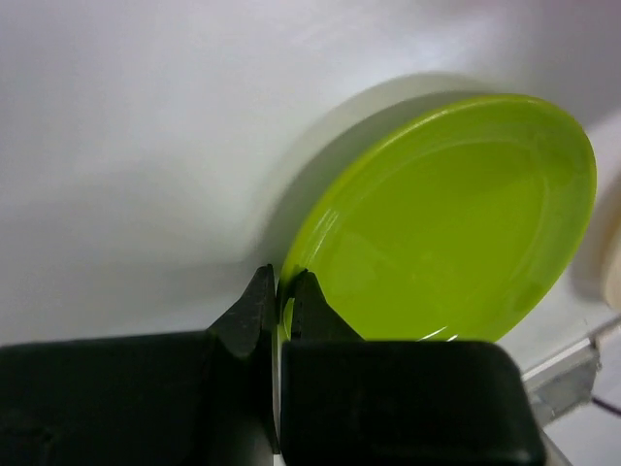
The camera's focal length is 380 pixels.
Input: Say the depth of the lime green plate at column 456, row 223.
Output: 6.4 in
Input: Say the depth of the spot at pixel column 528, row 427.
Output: 1.2 in
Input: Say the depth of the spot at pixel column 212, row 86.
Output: 4.2 in
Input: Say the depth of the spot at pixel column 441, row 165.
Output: 5.7 in
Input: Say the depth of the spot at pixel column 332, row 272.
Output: 6.0 in
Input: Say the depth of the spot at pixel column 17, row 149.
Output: 4.0 in
